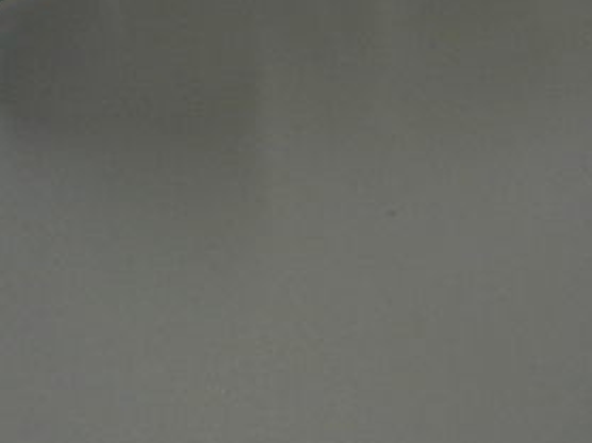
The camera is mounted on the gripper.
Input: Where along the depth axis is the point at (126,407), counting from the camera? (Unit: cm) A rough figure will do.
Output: around 41 cm
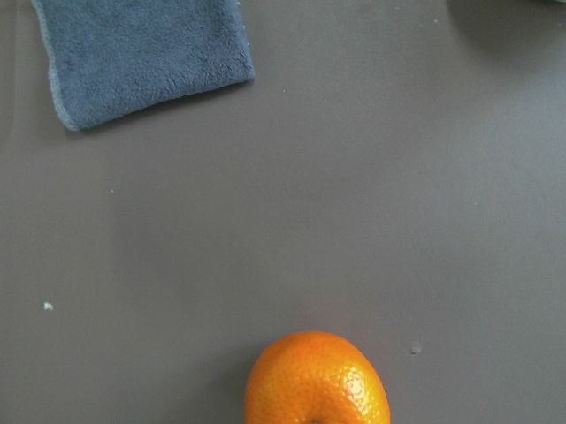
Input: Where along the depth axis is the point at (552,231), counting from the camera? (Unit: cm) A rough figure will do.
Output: around 24 cm
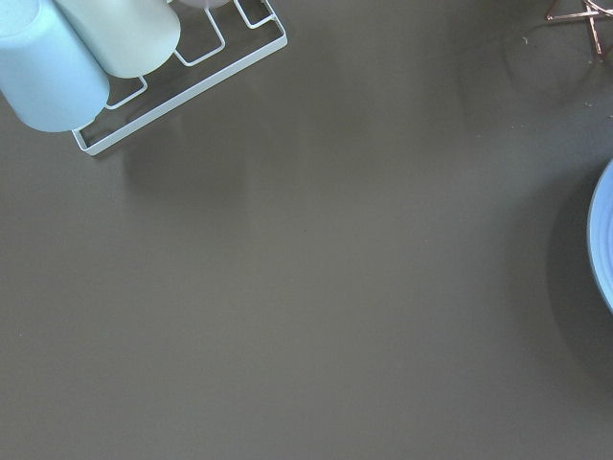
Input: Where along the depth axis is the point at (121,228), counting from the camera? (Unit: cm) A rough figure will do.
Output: around 43 cm
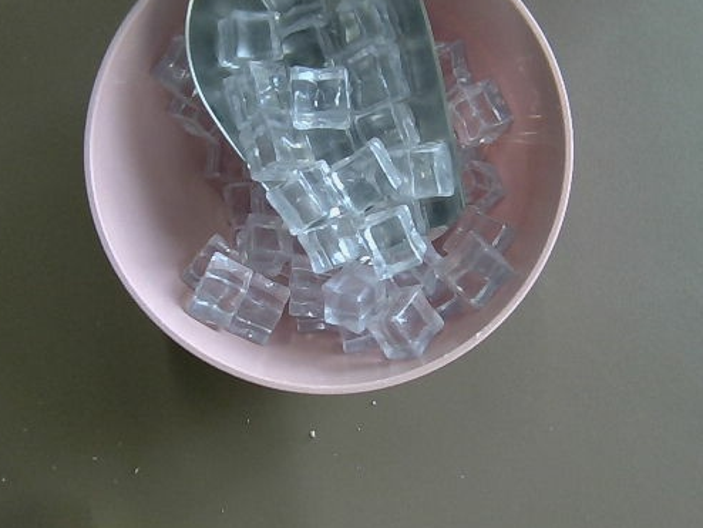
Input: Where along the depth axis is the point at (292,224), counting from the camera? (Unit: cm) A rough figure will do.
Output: around 28 cm
